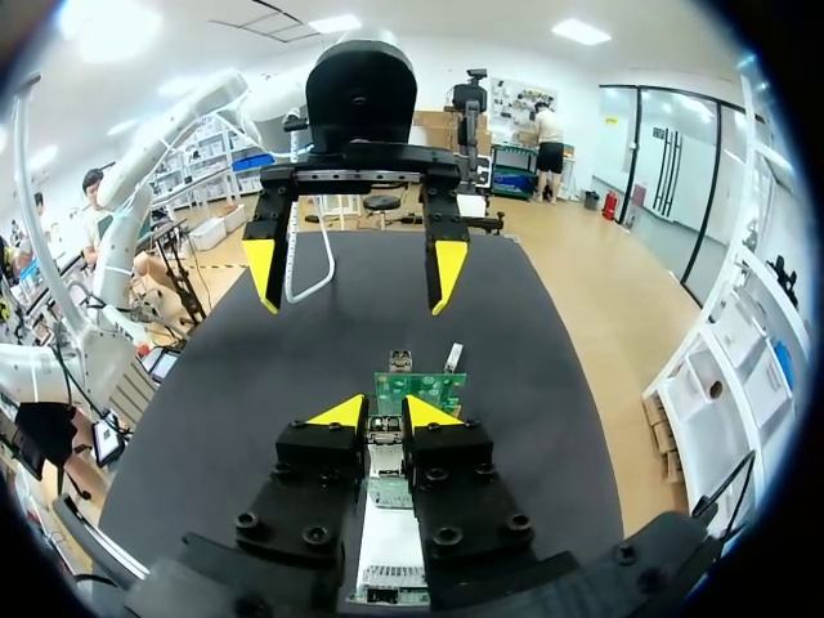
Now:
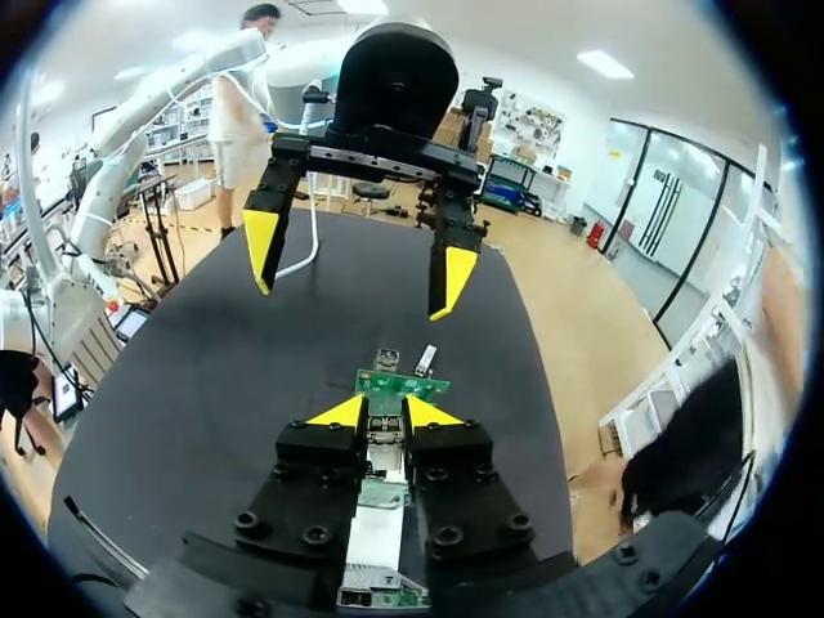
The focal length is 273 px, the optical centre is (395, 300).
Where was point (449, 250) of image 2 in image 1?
[438, 244]
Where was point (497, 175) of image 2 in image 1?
[502, 165]
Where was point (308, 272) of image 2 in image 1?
[329, 290]
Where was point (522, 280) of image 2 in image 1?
[544, 264]
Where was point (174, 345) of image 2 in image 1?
[205, 378]
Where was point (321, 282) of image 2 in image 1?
[341, 298]
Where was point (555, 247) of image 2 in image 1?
[572, 226]
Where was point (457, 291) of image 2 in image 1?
[452, 282]
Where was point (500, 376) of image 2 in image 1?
[528, 363]
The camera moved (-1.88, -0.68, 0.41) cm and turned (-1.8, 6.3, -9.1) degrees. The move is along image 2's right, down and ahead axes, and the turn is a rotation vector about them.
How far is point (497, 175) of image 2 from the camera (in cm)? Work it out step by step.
Same point in image 1: (502, 165)
Lens distortion: too large to triangulate
Depth by eye ≈ 348.3 cm
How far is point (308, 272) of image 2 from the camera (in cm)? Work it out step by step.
Same point in image 1: (329, 290)
Lens distortion: small
Without the rotation = (329, 290) rotated by (1.8, -6.3, 9.1) degrees = (299, 268)
Shift in x = 299 − 308 = -9 px, too small to triangulate
Depth by eye ≈ 48.7 cm
